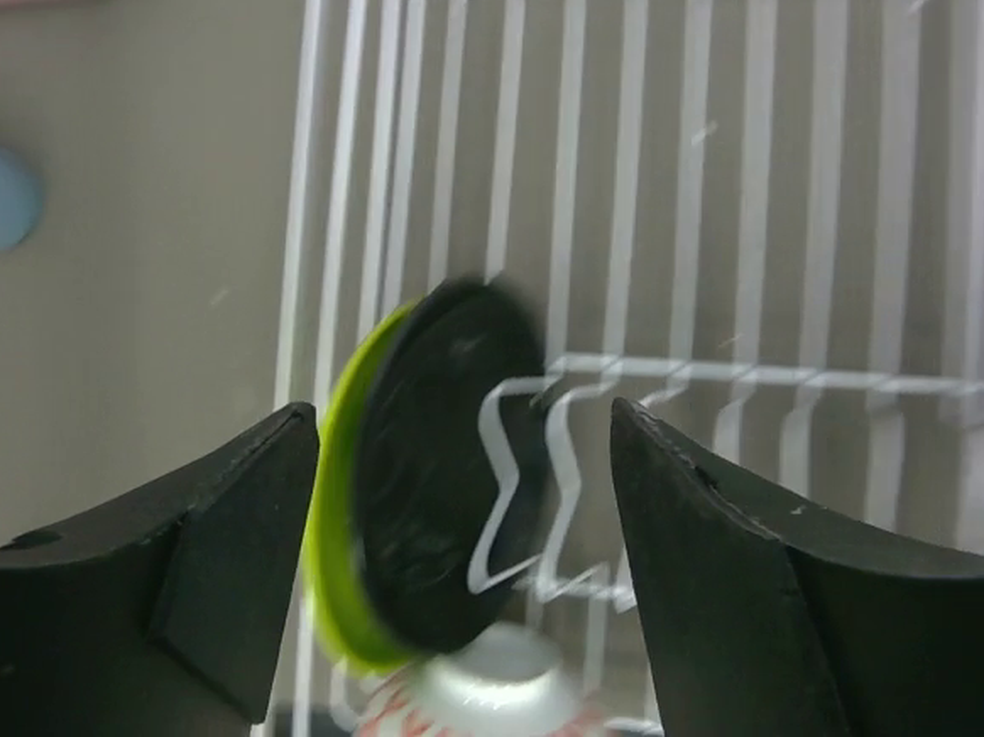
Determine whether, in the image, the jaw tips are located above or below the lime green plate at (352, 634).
In the image, the jaw tips are above the lime green plate at (352, 634).
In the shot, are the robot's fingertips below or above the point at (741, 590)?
In the shot, the robot's fingertips are above the point at (741, 590).
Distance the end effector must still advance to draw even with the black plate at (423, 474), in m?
0.032 meters forward.
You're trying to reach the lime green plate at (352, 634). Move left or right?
Confirmed: left.
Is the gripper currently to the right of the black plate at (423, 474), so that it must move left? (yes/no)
yes
